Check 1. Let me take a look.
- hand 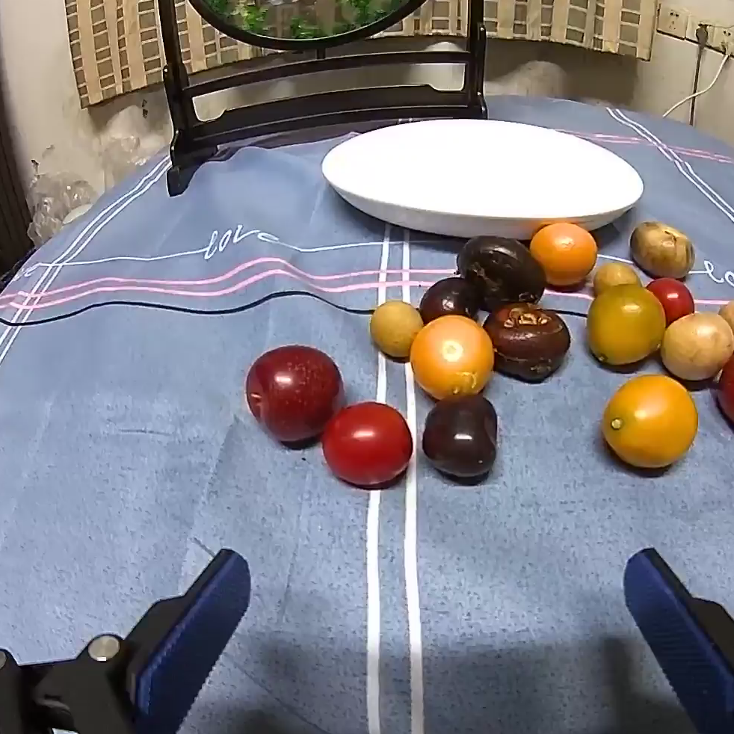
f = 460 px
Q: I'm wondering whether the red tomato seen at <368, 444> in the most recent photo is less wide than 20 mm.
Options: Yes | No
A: No
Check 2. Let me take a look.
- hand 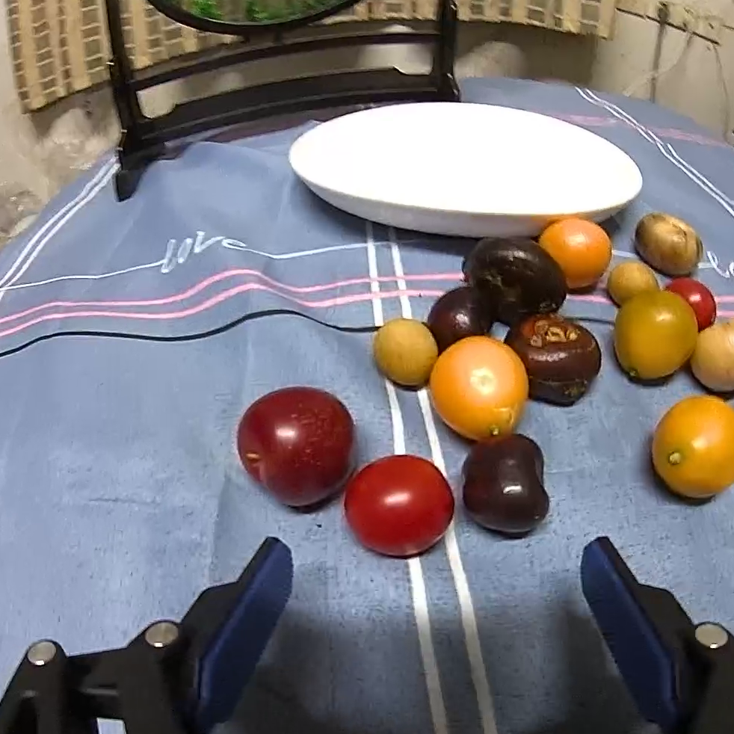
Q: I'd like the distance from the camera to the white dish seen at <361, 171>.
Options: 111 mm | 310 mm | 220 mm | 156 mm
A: 310 mm
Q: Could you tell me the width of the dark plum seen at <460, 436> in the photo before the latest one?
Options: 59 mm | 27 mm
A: 27 mm
